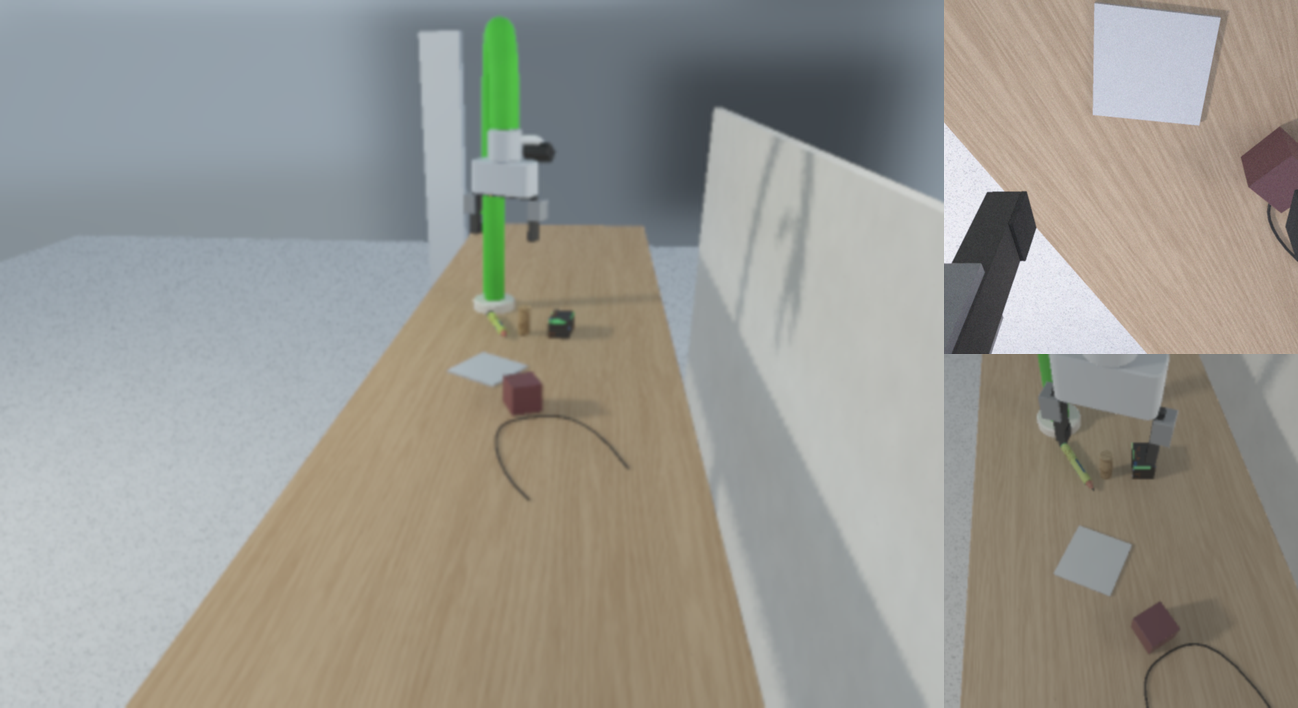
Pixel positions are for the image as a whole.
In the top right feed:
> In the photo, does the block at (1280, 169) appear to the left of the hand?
no
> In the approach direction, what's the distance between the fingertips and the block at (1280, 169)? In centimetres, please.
about 18 cm
